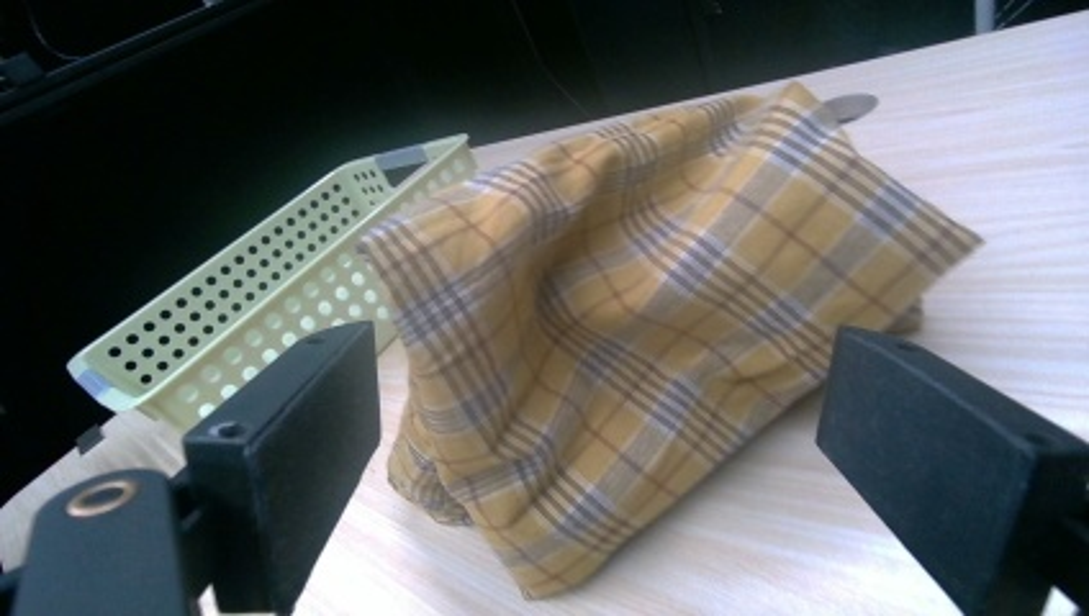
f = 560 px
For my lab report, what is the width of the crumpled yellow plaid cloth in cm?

Something like 12.4 cm.

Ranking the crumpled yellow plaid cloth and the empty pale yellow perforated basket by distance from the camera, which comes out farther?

the empty pale yellow perforated basket

